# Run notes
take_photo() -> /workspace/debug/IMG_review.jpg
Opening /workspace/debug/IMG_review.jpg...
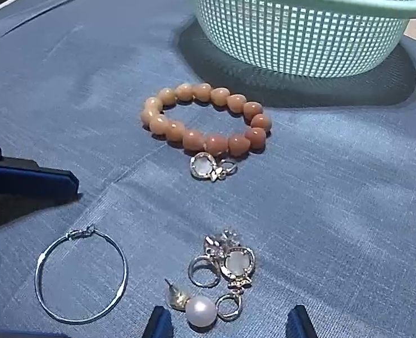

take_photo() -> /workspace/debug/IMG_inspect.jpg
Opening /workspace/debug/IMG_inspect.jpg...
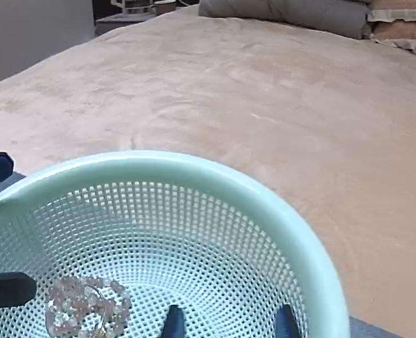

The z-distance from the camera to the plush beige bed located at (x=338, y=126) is 17 inches.
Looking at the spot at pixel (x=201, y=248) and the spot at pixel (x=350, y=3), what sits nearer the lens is the spot at pixel (x=201, y=248).
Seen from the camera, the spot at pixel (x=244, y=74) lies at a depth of 23 inches.
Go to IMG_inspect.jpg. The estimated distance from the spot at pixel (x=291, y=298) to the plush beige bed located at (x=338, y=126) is 12 inches.
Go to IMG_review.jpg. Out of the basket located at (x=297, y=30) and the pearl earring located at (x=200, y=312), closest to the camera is the pearl earring.
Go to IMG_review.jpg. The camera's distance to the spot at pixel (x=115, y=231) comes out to 6 inches.
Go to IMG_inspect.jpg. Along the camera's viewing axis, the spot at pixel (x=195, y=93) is 20 inches out.
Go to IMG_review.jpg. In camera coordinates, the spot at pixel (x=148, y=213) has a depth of 6 inches.
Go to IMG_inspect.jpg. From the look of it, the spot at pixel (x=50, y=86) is 23 inches from the camera.
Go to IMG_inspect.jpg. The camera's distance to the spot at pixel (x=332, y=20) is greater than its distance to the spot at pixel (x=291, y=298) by 33 inches.
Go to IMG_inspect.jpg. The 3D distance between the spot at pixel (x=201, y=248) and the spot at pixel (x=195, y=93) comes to 13 inches.
